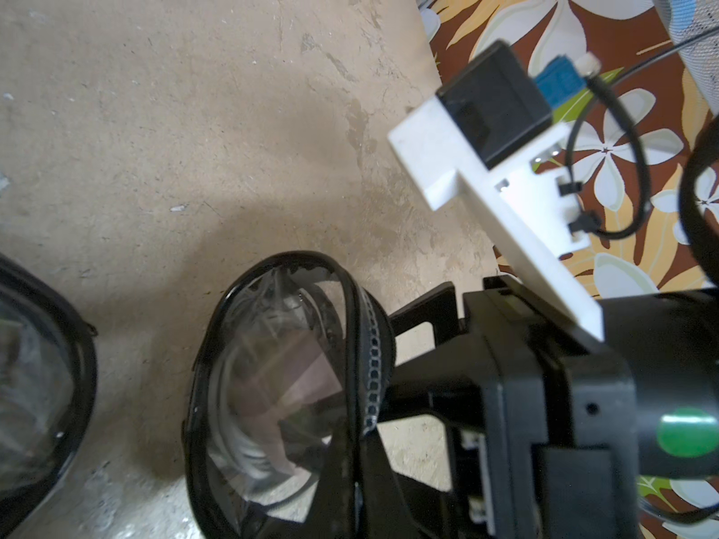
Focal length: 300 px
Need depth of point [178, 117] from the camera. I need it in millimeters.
158
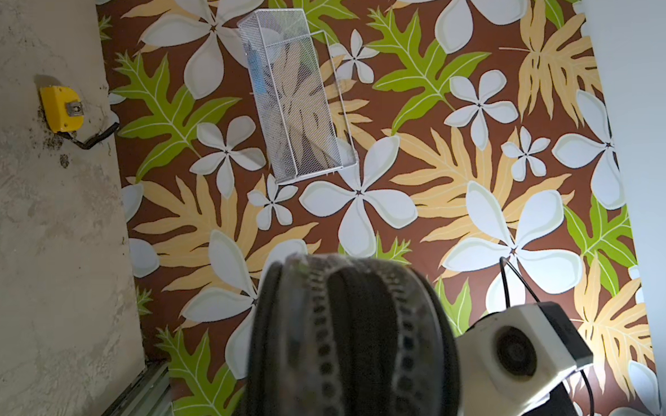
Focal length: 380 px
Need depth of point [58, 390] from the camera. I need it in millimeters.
487
